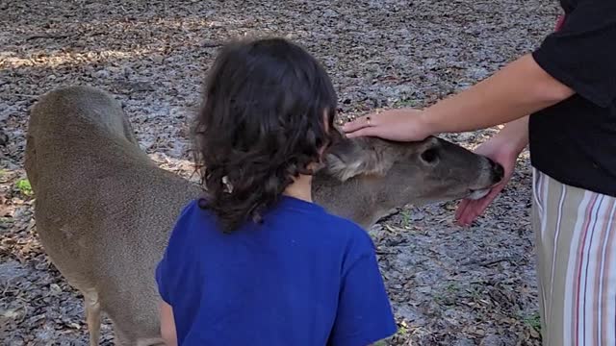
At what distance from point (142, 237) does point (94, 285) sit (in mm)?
345

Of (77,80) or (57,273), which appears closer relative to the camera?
(57,273)

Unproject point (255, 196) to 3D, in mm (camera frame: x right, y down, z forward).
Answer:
(-110, 49, 1805)

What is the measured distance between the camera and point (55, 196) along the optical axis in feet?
12.0

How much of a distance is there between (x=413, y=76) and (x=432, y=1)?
118 inches

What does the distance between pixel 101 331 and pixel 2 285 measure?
2.17ft

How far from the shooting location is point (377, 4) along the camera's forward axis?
33.3 feet

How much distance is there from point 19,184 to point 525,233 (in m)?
3.09

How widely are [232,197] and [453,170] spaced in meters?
1.74

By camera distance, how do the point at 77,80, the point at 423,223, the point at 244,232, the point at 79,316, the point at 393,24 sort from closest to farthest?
the point at 244,232 → the point at 79,316 → the point at 423,223 → the point at 77,80 → the point at 393,24

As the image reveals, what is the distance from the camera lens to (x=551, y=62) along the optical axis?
196 centimetres

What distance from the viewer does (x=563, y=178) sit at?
2213 millimetres

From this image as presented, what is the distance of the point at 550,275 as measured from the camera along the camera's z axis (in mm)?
2369

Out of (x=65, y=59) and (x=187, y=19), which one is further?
(x=187, y=19)

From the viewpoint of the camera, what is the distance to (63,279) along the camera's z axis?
177 inches

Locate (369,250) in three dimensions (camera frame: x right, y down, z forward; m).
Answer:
(0.13, 0.17, 1.85)

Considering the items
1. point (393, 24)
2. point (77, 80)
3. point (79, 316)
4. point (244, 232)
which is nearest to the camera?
point (244, 232)

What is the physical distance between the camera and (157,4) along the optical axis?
10.2 m

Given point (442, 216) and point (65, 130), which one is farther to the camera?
point (442, 216)

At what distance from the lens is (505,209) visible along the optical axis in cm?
525

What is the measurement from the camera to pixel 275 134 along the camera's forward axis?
1.78 meters

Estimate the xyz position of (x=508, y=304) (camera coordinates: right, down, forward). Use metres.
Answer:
(1.00, 0.66, 4.31)

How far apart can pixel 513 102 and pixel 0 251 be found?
3.50 meters
